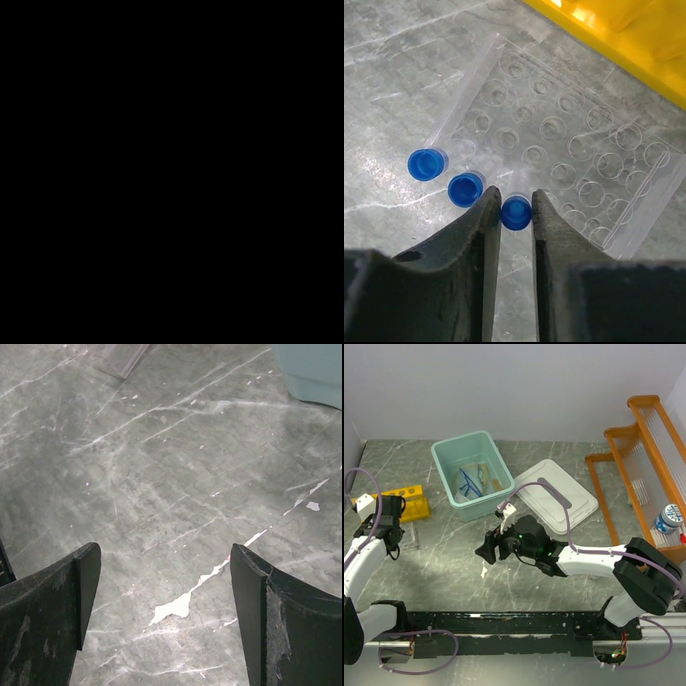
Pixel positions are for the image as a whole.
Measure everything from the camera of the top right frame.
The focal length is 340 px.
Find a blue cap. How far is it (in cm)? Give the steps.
Pixel: (516, 214)
Opposite edges: (516, 195), (516, 230)
Size in pixels = 230 − 195 = 35 px
Physical size ≈ 1.3 cm
Distance from the camera = focal length × physical size ÷ size in pixels = 340 × 1.3 ÷ 35 = 12.6 cm
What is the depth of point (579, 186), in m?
0.223
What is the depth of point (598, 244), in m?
0.227
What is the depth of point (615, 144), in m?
0.221
